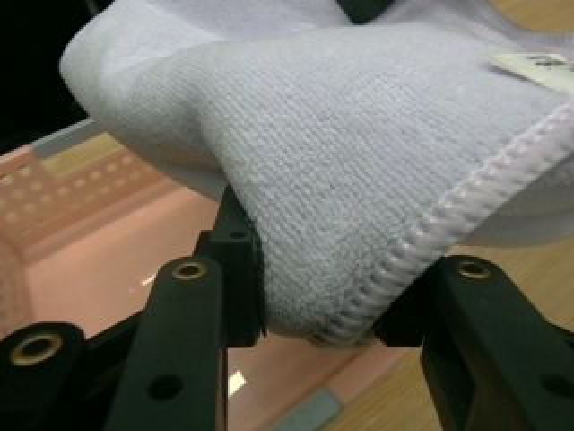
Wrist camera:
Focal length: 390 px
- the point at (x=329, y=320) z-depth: 8 cm
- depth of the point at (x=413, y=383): 23 cm
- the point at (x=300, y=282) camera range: 8 cm
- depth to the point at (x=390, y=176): 8 cm
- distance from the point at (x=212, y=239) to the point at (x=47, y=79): 179 cm
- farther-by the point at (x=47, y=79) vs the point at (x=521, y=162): 144 cm
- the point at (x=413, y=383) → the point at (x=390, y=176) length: 19 cm
